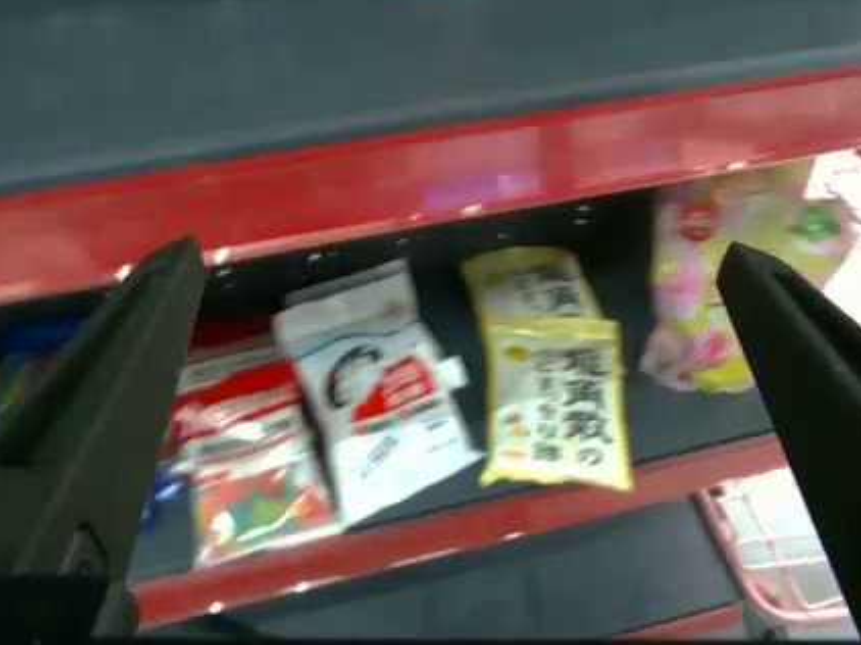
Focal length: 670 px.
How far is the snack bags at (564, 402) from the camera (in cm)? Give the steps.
Real size ≈ 12.7 cm
Opposite edges: (490, 400), (623, 404)
Size in the image = √((623 − 490)² + (404 − 400)²) = 133 px
Distance = focal length × real size ÷ size in the image = 670 × 12.7 ÷ 133 = 64.0 cm
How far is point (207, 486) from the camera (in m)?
0.591
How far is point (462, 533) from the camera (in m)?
0.612
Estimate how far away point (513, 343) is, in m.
0.695
